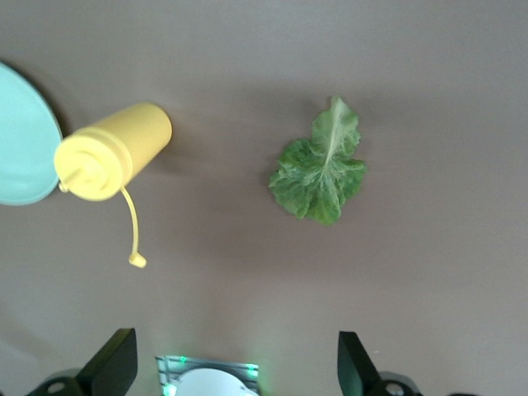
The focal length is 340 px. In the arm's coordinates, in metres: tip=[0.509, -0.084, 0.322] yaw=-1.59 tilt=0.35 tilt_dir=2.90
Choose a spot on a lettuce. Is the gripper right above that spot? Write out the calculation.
Lettuce: pixel (319, 175)
Spot straight below the gripper: (271, 150)
Offset right in the image ≈ 0.063 m
Offset up in the image ≈ -0.027 m
Image right, in the arm's axes = (cos(yaw), sin(yaw)) = (cos(-1.59), sin(-1.59)) = (-0.019, -1.000)
Image up, in the arm's axes = (-sin(yaw), cos(yaw)) = (1.000, -0.019)
Move = offset right × image right + offset up × image up = 0.063 × (-0.019, -1.000) + (-0.027) × (1.000, -0.019) = (-0.028, -0.062) m
New position = tip + move = (0.509, -0.084) + (-0.028, -0.062) = (0.481, -0.146) m
Length of the move = √((-0.028)² + (-0.062)²) = 0.068 m
Lined up (within 0.02 m)? 0.068 ≥ 0.02, so no
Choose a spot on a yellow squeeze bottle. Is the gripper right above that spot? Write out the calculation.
Yellow squeeze bottle: pixel (102, 155)
Spot straight below the gripper: (271, 150)
Offset right in the image ≈ -0.142 m
Offset up in the image ≈ 0.040 m
Image right, in the arm's axes = (cos(yaw), sin(yaw)) = (cos(-1.59), sin(-1.59)) = (-0.019, -1.000)
Image up, in the arm's axes = (-sin(yaw), cos(yaw)) = (1.000, -0.019)
Move = offset right × image right + offset up × image up = -0.142 × (-0.019, -1.000) + 0.040 × (1.000, -0.019) = (0.043, 0.141) m
New position = tip + move = (0.509, -0.084) + (0.043, 0.141) = (0.552, 0.057) m
Length of the move = √(0.043² + 0.141²) = 0.147 m
Lined up (within 0.02 m)? 0.147 ≥ 0.02, so no
